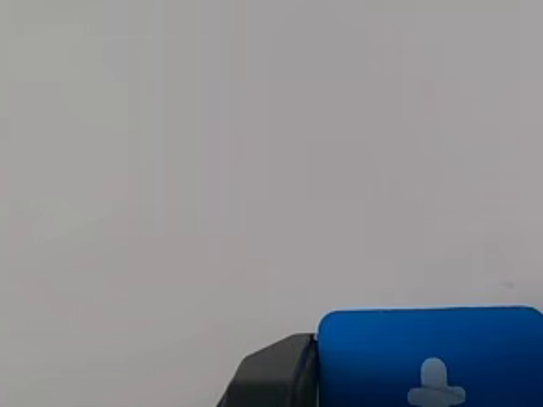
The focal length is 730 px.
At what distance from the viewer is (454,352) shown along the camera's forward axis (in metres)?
0.092

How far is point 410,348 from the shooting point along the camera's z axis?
0.093 meters

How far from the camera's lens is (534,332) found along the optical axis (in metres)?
0.091

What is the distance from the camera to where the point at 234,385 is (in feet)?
0.247

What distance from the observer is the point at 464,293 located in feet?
0.356

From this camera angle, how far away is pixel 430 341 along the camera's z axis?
9.4 centimetres

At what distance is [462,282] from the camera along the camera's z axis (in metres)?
0.109

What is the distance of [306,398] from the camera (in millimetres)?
77

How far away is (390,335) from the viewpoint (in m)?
0.095
